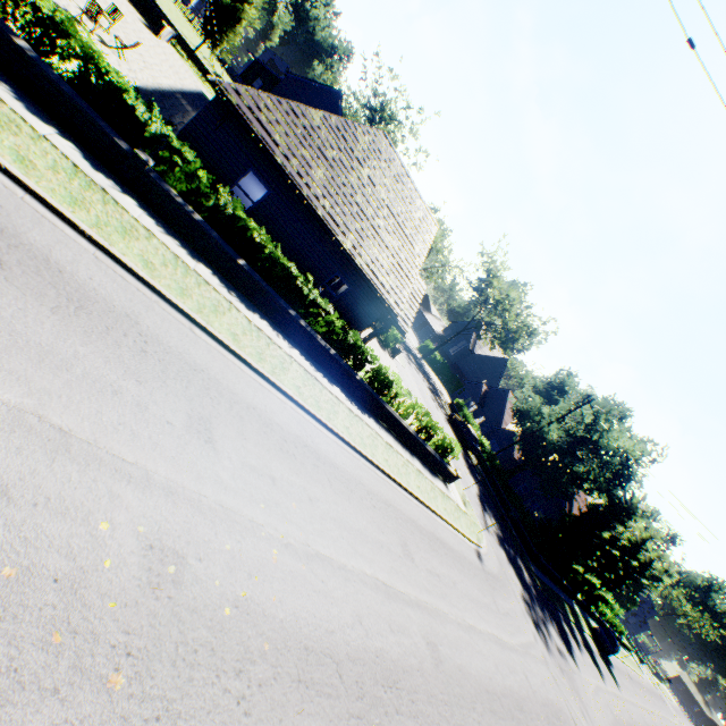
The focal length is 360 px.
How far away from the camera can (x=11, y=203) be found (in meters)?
6.37

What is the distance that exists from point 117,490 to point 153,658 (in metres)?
2.08

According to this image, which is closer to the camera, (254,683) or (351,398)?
(254,683)

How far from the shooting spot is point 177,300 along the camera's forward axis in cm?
873

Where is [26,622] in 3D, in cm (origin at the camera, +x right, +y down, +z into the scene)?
(-327, 252, 353)

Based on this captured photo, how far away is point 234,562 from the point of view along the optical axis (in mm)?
5918

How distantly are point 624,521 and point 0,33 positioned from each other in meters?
42.5

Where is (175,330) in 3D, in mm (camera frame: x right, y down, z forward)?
(-4222, -727, 8164)

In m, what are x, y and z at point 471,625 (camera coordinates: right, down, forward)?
(3.71, 8.99, 12.43)

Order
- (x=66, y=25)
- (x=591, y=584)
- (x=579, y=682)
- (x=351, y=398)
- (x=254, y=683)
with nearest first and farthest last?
(x=254, y=683), (x=66, y=25), (x=351, y=398), (x=579, y=682), (x=591, y=584)

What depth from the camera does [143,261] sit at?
334 inches

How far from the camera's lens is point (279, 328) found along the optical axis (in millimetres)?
13188

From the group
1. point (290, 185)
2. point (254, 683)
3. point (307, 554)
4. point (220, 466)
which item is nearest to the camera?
point (254, 683)

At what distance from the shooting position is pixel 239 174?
1294cm

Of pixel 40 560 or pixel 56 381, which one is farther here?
pixel 56 381

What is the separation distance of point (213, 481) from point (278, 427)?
2.99 metres

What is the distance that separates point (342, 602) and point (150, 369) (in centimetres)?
608

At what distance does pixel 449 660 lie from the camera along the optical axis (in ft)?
32.3

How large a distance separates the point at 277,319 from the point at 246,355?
3446 mm

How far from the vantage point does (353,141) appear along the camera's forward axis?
15672 millimetres

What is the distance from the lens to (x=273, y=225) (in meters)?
14.1

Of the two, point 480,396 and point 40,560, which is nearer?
point 40,560

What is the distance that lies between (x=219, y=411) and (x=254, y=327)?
14.0ft
